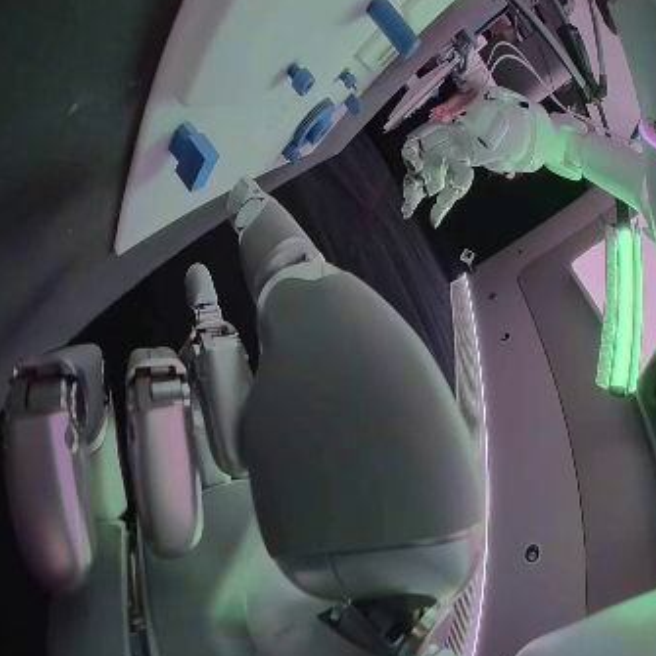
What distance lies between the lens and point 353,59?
0.729ft

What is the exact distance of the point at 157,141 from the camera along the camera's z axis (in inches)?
4.02

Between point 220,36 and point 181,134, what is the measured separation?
5.3 centimetres

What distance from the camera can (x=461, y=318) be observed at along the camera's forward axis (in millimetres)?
2445

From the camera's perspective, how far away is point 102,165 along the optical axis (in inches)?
3.35

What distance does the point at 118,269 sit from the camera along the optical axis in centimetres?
17.1

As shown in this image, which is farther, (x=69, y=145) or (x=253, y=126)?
(x=253, y=126)

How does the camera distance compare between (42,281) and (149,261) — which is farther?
(149,261)

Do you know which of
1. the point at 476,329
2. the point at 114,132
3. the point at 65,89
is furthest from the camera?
the point at 476,329

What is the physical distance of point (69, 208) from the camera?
8.1 cm

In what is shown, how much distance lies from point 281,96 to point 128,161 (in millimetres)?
104

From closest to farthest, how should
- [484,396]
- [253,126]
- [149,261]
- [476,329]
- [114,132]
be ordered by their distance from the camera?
[114,132] < [253,126] < [149,261] < [484,396] < [476,329]

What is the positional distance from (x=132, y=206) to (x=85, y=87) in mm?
82

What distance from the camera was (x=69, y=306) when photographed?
5.18 inches

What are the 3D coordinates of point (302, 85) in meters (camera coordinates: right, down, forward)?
(-0.009, -0.111, 0.127)

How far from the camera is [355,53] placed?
0.213 m

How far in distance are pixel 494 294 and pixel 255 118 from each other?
2.667m

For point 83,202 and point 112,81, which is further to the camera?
point 83,202

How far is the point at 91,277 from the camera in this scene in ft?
0.451

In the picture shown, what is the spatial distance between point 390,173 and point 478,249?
3.753ft

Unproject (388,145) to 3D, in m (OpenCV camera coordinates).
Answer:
(0.649, -1.414, 2.371)

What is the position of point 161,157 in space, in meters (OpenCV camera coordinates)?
(-0.089, -0.077, 0.114)

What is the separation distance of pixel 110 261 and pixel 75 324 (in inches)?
2.55
